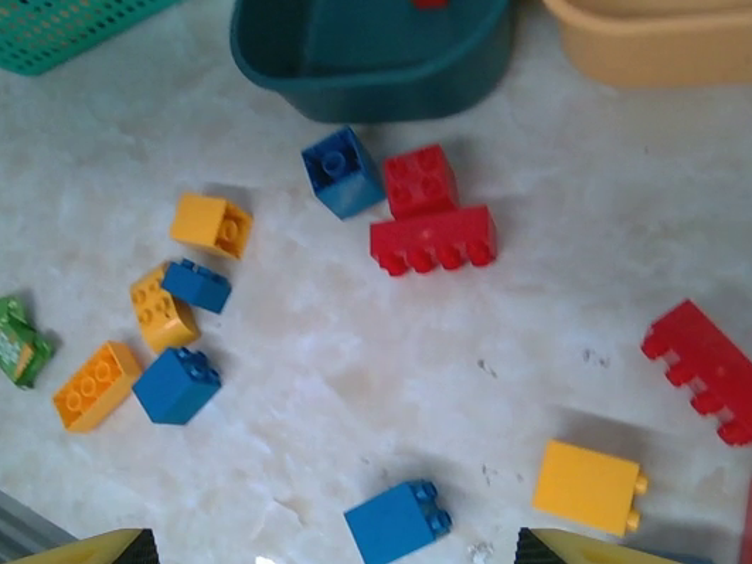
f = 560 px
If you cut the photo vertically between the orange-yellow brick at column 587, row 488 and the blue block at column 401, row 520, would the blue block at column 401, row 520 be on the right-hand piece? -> no
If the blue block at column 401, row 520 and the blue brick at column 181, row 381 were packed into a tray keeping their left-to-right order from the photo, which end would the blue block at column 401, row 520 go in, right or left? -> right
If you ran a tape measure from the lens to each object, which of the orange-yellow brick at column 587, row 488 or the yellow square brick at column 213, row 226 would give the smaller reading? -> the orange-yellow brick
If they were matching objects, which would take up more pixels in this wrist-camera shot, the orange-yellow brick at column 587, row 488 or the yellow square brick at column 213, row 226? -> the orange-yellow brick
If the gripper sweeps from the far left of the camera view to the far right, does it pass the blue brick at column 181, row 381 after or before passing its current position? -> before
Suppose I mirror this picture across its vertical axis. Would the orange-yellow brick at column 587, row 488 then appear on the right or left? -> left
